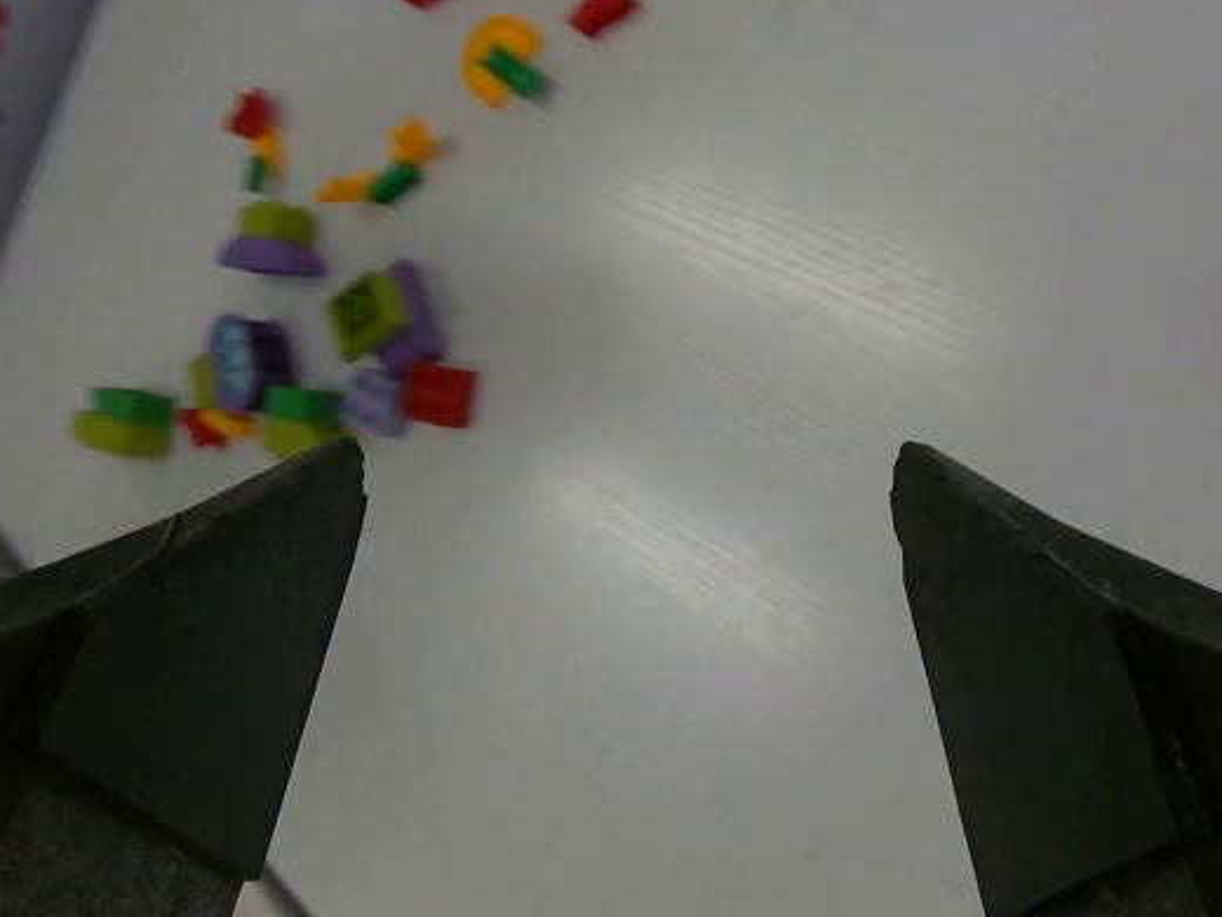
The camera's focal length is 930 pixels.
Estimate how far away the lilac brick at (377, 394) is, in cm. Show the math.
Actual span ≈ 3.1 cm
Endpoints: (371, 431), (381, 375)
Span in the image = sqrt((381 - 371)^2 + (431 - 375)^2) = 57 px
Depth = focal length * actual span / span in the image = 930 * 3.1 / 57 = 50.6 cm
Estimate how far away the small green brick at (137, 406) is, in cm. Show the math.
Actual span ≈ 4.8 cm
Endpoints: (97, 406), (172, 406)
Span in the image = 172 - 97 = 75 px
Depth = focal length * actual span / span in the image = 930 * 4.8 / 75 = 59.5 cm
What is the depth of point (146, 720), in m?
0.088
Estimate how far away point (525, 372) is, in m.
0.488
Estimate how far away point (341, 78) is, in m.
0.585
